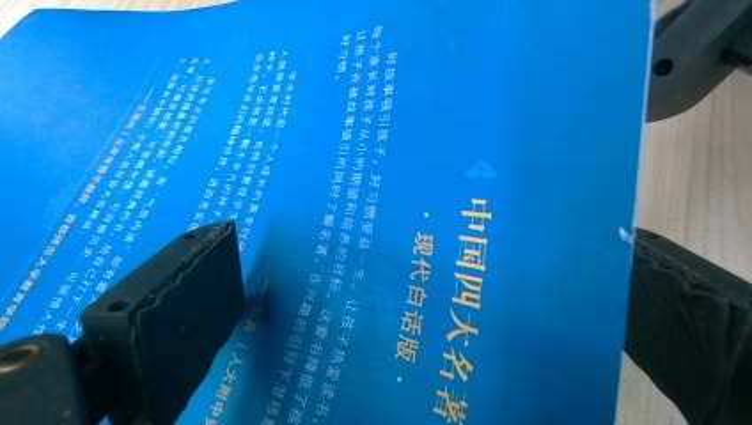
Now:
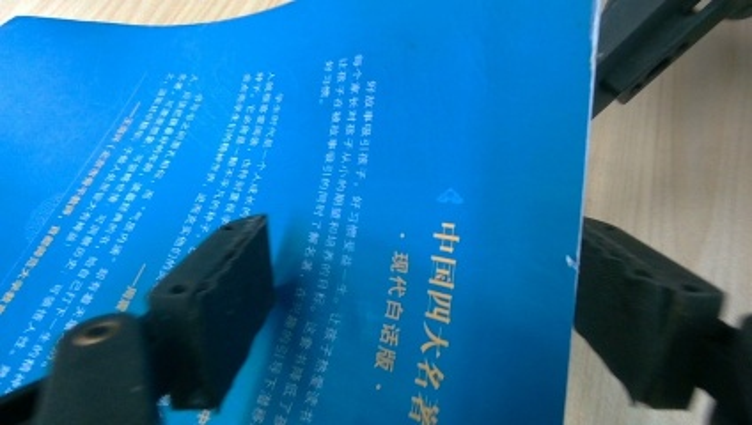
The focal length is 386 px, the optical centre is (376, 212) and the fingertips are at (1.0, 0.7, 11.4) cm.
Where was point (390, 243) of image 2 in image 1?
[413, 223]
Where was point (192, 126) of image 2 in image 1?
[204, 110]
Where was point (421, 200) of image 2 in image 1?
[446, 176]
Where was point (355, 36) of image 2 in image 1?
[376, 6]
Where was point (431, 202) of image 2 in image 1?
[459, 177]
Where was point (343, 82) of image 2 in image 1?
[361, 55]
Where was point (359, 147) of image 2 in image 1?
[378, 123]
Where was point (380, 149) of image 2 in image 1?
[401, 124]
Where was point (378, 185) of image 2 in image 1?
[399, 162]
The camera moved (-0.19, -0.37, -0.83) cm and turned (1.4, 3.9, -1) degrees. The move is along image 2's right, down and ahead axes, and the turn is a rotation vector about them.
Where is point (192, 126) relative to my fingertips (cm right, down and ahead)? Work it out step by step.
Same point in image 1: (204, 110)
Lens distortion: small
With the camera's turn undone = (204, 110) rotated by (-1.4, -3.9, 1) degrees = (175, 114)
Disparity in x = 175 - 192 = -17 px
Pixels from centre = 175 - 376 = -201 px
Depth = (focal length * move right - pixels from centre * move ahead) / disparity = (386 * (-0.19) - (-201) * (-0.83)) / (-17) = (-73.34 - 166.83) / (-17) = -240.17 / (-17) = 14.1 cm
Right of the camera = (x - centre x) * depth / focal length = (192 - 376) * 14.1 / 386 = -6.7 cm
Down from the camera = (y - centre y) * depth / focal length = (126 - 212) * 14.1 / 386 = -3.1 cm
From the fingertips = (right, down, depth) - fingertips = (-6.7, -3.1, 14.1) - (1.0, 0.7, 11.4) = (-7.7, -3.8, 2.7) cm
Between the fingers? no
